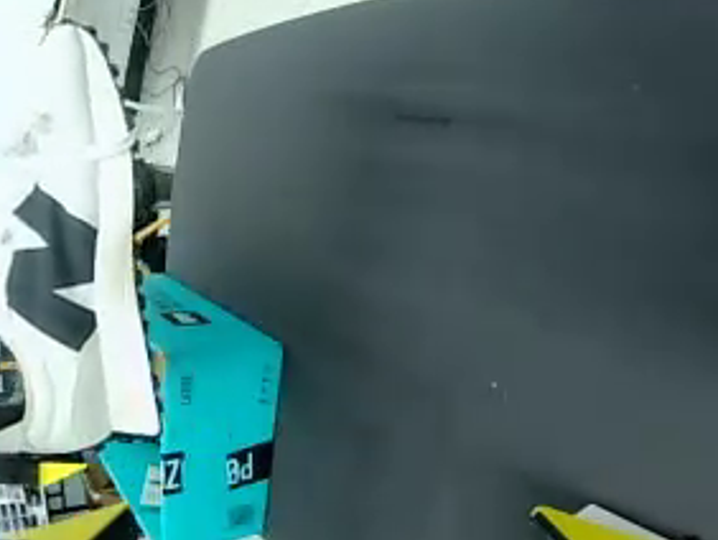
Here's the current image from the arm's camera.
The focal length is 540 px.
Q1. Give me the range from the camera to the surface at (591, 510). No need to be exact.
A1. 35 cm

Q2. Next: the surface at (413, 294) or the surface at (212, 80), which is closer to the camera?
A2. the surface at (413, 294)

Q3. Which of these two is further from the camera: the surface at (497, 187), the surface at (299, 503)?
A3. the surface at (299, 503)

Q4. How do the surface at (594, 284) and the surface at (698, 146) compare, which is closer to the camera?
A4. the surface at (698, 146)

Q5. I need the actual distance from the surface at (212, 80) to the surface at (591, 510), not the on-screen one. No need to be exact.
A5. 78 cm

